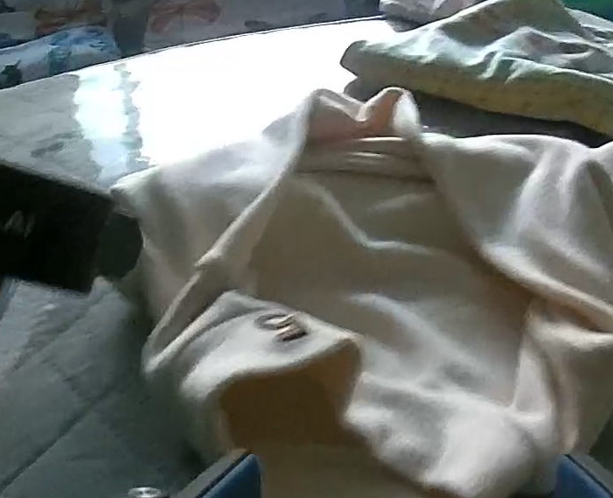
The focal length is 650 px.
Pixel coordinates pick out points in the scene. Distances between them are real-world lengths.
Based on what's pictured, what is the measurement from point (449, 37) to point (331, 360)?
31.5 cm

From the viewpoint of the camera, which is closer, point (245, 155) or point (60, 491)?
point (60, 491)

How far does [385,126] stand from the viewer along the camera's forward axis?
31.6 centimetres

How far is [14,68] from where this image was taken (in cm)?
154.0

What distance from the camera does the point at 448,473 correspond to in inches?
6.60

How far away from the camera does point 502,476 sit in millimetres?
162

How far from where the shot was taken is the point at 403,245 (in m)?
0.267

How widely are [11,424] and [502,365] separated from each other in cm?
19.2

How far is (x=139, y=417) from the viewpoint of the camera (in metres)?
0.232

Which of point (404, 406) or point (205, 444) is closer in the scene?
point (205, 444)

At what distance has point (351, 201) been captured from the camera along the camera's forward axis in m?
0.284

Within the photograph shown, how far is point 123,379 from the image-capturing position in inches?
9.76

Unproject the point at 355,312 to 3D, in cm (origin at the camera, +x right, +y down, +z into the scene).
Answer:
(1.8, 2.4, 24.5)

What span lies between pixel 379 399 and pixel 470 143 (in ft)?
0.428

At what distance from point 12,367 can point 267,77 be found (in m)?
0.311

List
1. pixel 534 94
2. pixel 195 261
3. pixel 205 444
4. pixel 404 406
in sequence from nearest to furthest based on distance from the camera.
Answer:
pixel 205 444 < pixel 404 406 < pixel 195 261 < pixel 534 94

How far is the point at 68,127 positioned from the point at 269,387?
14.19 inches

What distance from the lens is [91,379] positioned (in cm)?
25.1

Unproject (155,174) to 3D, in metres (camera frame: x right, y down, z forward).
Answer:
(-0.066, -0.033, 0.278)

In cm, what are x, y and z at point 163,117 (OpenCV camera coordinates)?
(-10.4, -9.4, 45.5)

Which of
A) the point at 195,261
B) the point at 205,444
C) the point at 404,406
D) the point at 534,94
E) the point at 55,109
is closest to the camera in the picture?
the point at 205,444

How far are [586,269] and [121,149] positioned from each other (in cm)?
31.4

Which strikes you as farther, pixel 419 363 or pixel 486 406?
pixel 419 363
